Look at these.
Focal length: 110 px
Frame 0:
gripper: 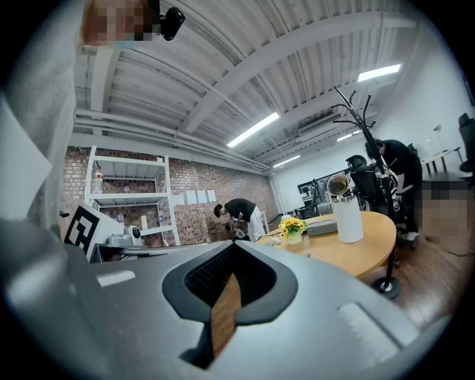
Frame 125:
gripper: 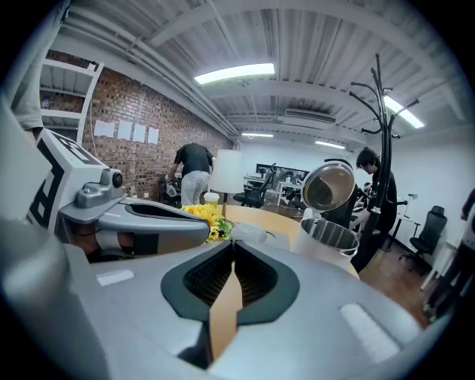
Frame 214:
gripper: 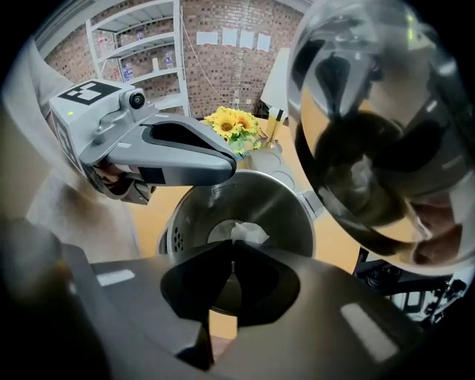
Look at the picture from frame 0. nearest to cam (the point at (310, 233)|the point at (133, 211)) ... point at (310, 233)
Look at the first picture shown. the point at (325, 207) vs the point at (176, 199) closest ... point at (176, 199)
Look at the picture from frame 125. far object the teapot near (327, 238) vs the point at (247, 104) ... point at (247, 104)
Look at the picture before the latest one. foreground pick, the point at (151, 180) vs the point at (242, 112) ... point at (151, 180)
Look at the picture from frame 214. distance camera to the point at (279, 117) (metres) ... 0.3
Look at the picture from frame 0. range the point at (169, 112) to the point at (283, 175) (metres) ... 5.2
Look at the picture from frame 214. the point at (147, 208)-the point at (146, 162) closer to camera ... point at (146, 162)
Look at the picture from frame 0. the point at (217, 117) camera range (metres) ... 2.2
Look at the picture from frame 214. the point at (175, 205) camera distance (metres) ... 0.3
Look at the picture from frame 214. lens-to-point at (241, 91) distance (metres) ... 1.7
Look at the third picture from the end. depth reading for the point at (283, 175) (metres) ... 5.4
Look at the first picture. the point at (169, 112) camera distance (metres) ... 1.7
